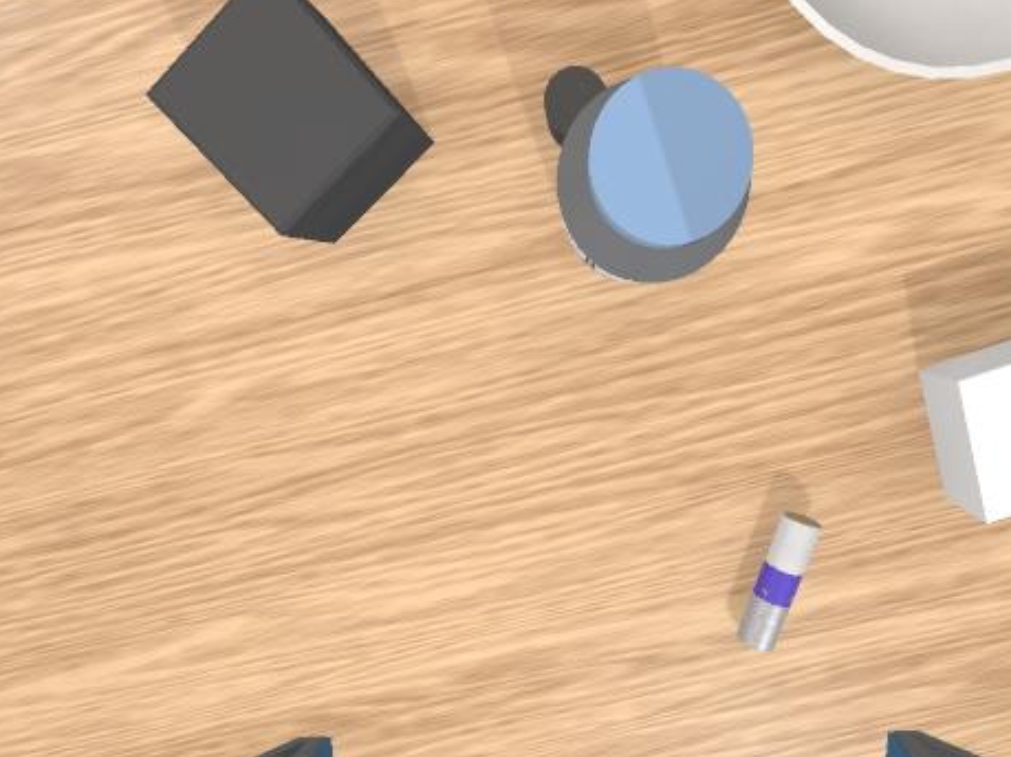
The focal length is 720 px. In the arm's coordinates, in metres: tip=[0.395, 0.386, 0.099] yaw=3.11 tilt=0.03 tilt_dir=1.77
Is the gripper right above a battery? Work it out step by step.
Battery: pixel (778, 582)
Going straight down, the gripper lands at: (593, 481)
Gap right in the picture ≈ 0.064 m
Gap up in the picture ≈ -0.034 m
Picture right, in the arm's axes = (cos(yaw), sin(yaw)) = (cos(3.11), sin(3.11)) = (-1.000, 0.032)
Picture up, in the arm's axes = (-sin(yaw), cos(yaw)) = (-0.032, -1.000)
Move = gap right · picture right + gap up · picture up = 0.064 · (-1.000, 0.032) + (-0.034) · (-0.032, -1.000) = (-0.063, 0.036) m
New position = tip + move = (0.395, 0.386) + (-0.063, 0.036) = (0.332, 0.422) m
Distance to move = √((-0.063)² + 0.036²) = 0.073 m
Lined up (within 0.02 m)? 0.073 ≥ 0.02, so no
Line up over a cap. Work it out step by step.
Cap: pixel (569, 97)
Going straight down, the gripper lands at: (593, 481)
Gap right in the picture ≈ -0.007 m
Gap up in the picture ≈ 0.119 m
Picture right, in the arm's axes = (cos(yaw), sin(yaw)) = (cos(3.11), sin(3.11)) = (-1.000, 0.032)
Picture up, in the arm's axes = (-sin(yaw), cos(yaw)) = (-0.032, -1.000)
Move = gap right · picture right + gap up · picture up = -0.007 · (-1.000, 0.032) + 0.119 · (-0.032, -1.000) = (0.003, -0.119) m
New position = tip + move = (0.395, 0.386) + (0.003, -0.119) = (0.398, 0.267) m
Distance to move = √(0.003² + (-0.119)²) = 0.119 m
Lined up already (within 0.02 m)? 0.119 ≥ 0.02, so no
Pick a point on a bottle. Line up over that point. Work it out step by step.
Bottle: pixel (655, 174)
Going straight down, the gripper lands at: (593, 481)
Gap right in the picture ≈ 0.010 m
Gap up in the picture ≈ 0.087 m
Picture right, in the arm's axes = (cos(yaw), sin(yaw)) = (cos(3.11), sin(3.11)) = (-1.000, 0.032)
Picture up, in the arm's axes = (-sin(yaw), cos(yaw)) = (-0.032, -1.000)
Move = gap right · picture right + gap up · picture up = 0.010 · (-1.000, 0.032) + 0.087 · (-0.032, -1.000) = (-0.013, -0.087) m
New position = tip + move = (0.395, 0.386) + (-0.013, -0.087) = (0.382, 0.299) m
Distance to move = √((-0.013)² + (-0.087)²) = 0.088 m
Lined up already (within 0.02 m)? 0.088 ≥ 0.02, so no
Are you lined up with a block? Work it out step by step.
Block: pixel (289, 111)
Going straight down, the gripper lands at: (593, 481)
Gap right in the picture ≈ -0.078 m
Gap up in the picture ≈ 0.112 m
Picture right, in the arm's axes = (cos(yaw), sin(yaw)) = (cos(3.11), sin(3.11)) = (-1.000, 0.032)
Picture up, in the arm's axes = (-sin(yaw), cos(yaw)) = (-0.032, -1.000)
Move = gap right · picture right + gap up · picture up = -0.078 · (-1.000, 0.032) + 0.112 · (-0.032, -1.000) = (0.074, -0.114) m
New position = tip + move = (0.395, 0.386) + (0.074, -0.114) = (0.469, 0.272) m
Distance to move = √(0.074² + (-0.114)²) = 0.136 m
Lined up (within 0.02 m)? 0.136 ≥ 0.02, so no
